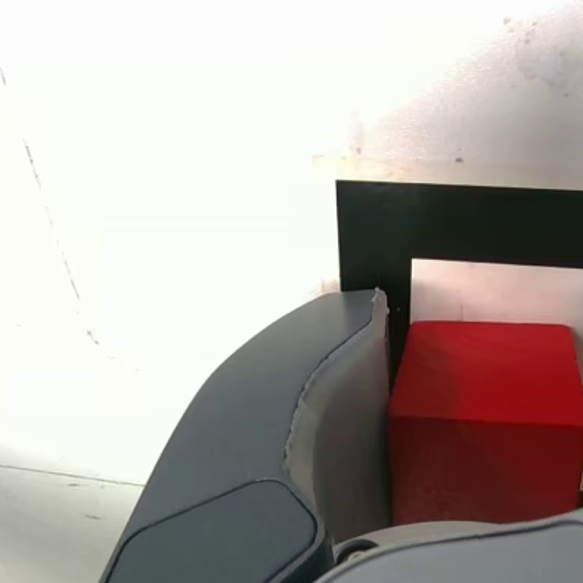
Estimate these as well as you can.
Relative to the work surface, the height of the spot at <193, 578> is 0.093 m.
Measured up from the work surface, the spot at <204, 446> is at 0.072 m.
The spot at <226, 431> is 0.069 m above the work surface.
